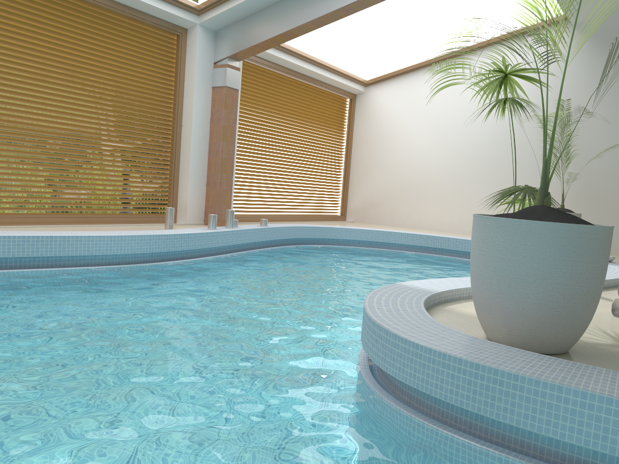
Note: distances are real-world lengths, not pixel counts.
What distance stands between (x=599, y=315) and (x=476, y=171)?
25.7 feet

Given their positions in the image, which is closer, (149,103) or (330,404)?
(330,404)

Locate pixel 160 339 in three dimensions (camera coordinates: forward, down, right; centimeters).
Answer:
(321, 65, -89)

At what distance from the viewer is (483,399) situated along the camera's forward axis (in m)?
2.11

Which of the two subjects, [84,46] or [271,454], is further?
[84,46]

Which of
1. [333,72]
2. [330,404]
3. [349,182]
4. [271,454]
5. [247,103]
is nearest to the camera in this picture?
[271,454]

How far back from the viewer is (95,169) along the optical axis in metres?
7.47

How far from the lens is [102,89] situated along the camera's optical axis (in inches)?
293

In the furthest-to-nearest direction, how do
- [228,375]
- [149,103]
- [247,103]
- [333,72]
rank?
[333,72]
[247,103]
[149,103]
[228,375]

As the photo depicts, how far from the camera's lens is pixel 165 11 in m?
7.62

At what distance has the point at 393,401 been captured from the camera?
2.51m

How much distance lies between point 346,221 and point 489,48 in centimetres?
474

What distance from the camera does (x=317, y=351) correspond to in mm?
3213

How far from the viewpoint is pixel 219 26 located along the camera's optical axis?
8.30 meters

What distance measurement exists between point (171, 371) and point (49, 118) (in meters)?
5.41

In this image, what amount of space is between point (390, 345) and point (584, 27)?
9834 mm

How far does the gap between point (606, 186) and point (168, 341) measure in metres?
9.26

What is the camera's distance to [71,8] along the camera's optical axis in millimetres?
6914

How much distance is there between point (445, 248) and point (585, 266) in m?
6.73

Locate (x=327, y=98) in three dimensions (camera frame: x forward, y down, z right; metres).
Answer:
(12.12, -3.03, 0.42)

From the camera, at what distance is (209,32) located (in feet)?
27.3

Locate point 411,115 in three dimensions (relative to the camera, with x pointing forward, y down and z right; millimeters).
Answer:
(11907, -2598, 2276)

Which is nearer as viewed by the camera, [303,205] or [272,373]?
[272,373]
